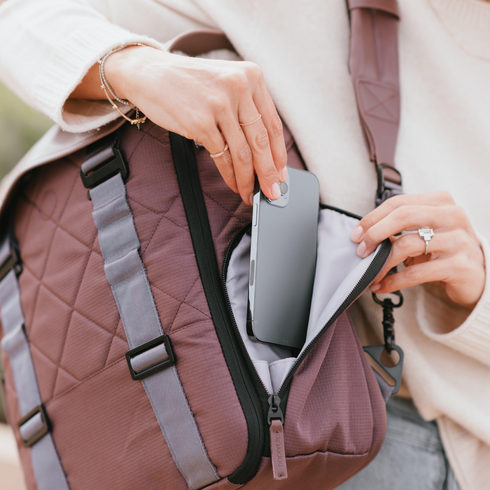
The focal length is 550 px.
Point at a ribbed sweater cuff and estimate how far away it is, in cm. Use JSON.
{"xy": [74, 72], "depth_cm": 45.1}
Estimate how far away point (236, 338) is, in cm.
41.7
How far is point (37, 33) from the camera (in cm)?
47.3
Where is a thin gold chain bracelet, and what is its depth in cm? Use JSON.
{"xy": [112, 93], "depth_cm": 44.9}
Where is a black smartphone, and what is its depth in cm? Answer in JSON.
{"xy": [283, 260], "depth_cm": 43.6}
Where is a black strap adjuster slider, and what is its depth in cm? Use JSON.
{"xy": [150, 357], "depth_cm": 41.3}
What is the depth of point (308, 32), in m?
0.528
